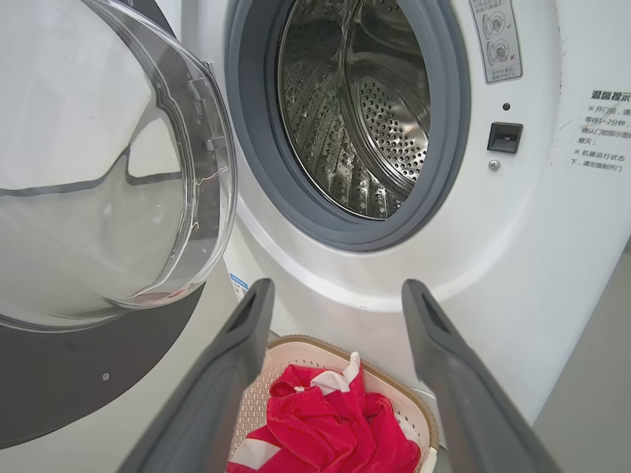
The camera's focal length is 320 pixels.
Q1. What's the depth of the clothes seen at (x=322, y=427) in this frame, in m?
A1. 0.429 m

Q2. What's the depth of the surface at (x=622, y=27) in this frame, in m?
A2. 0.165 m

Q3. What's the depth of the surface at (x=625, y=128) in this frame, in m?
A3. 0.182 m

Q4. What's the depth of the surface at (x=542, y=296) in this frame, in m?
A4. 0.261 m

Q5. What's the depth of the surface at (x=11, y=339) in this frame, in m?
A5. 0.250 m

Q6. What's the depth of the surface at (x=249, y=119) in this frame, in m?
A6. 0.468 m

